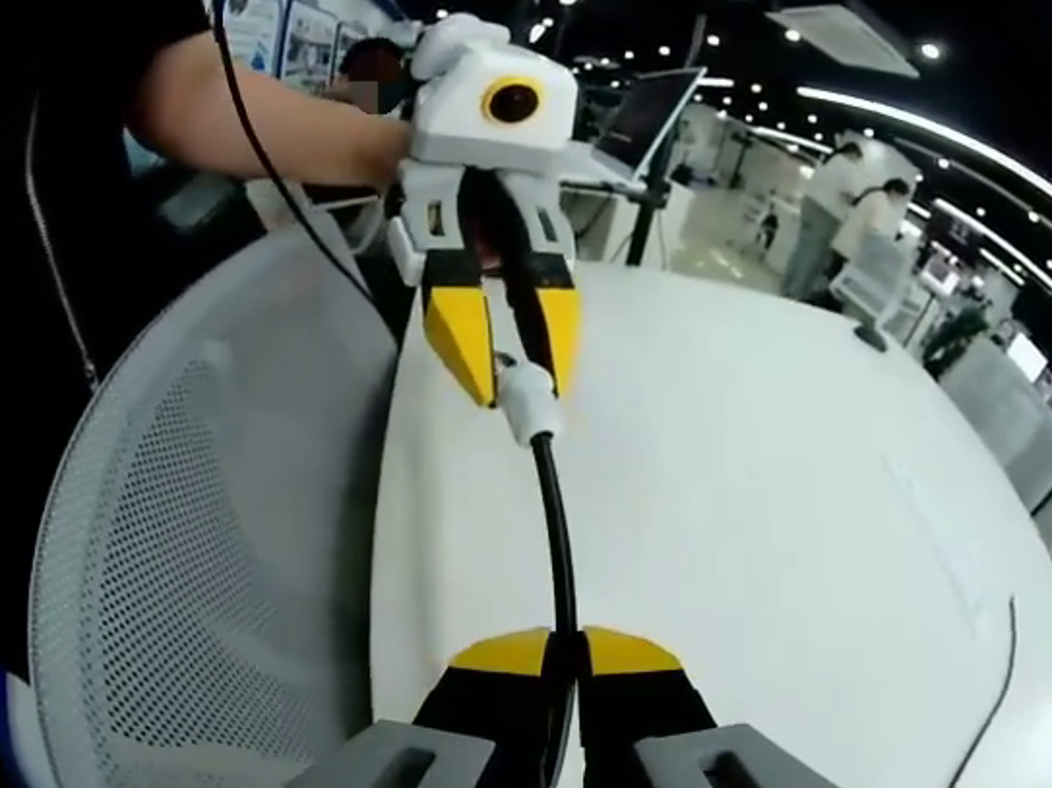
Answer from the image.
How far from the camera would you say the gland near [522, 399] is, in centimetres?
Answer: About 14.6 centimetres.
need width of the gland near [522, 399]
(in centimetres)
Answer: About 1.9 centimetres.
